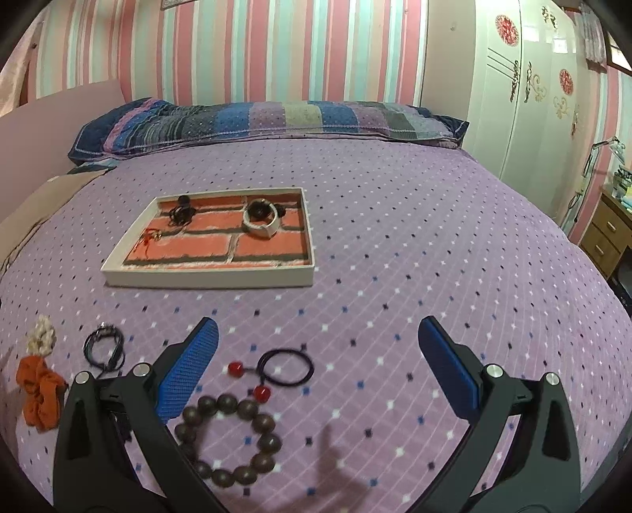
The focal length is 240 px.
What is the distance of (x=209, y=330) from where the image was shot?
0.100 meters

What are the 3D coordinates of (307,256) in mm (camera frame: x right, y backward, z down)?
(-11, -367, 7)

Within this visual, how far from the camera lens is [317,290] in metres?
0.316

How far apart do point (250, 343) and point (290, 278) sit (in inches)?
3.87

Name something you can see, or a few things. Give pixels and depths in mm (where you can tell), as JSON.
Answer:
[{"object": "bangle", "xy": [261, 225]}, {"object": "purple dotted quilted cover", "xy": [395, 236], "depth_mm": 421}, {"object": "striped patchwork pillow", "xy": [268, 118], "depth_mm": 955}, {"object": "coiled black cord", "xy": [104, 349]}, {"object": "hair tie", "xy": [286, 367]}, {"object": "red charm", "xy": [149, 236], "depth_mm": 387}]

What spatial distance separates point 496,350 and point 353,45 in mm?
1801

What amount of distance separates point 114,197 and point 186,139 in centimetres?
51.1

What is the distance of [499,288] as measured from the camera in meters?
0.316

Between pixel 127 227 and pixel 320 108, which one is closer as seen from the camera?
pixel 127 227

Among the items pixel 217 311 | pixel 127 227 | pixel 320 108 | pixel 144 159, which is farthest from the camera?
pixel 320 108

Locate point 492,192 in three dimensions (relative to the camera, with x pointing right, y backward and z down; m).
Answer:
(0.606, -0.659, -0.202)

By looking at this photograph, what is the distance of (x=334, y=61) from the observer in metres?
1.275

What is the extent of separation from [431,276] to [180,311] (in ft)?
1.167

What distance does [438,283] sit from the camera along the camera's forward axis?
329mm

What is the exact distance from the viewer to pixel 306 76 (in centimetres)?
133.2

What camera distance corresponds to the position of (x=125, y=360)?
0.649 ft

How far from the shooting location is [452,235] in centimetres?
43.0

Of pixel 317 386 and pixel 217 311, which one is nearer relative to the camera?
pixel 317 386
